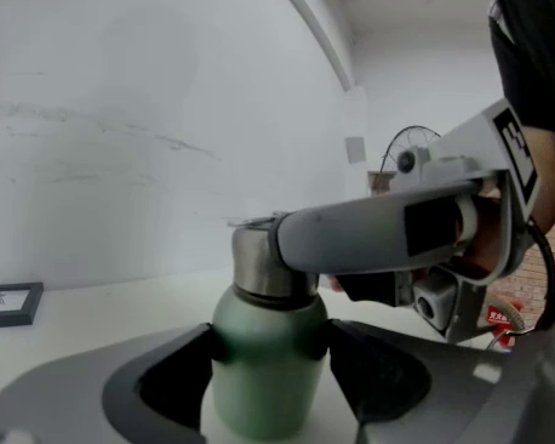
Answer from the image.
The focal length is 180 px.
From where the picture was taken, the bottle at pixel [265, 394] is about 3.3 inches away.
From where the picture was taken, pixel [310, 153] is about 33.7 inches away.
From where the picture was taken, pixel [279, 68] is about 24.1 inches away.
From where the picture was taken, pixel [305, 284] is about 3.8 inches away.
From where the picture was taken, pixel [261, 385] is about 3.3 inches away.
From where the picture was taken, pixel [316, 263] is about 2.6 inches away.
